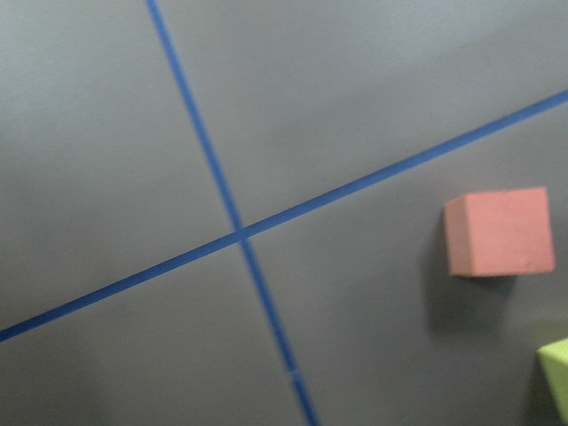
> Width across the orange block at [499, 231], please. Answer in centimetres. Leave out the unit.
8.3
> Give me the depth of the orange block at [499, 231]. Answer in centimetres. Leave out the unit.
31.5
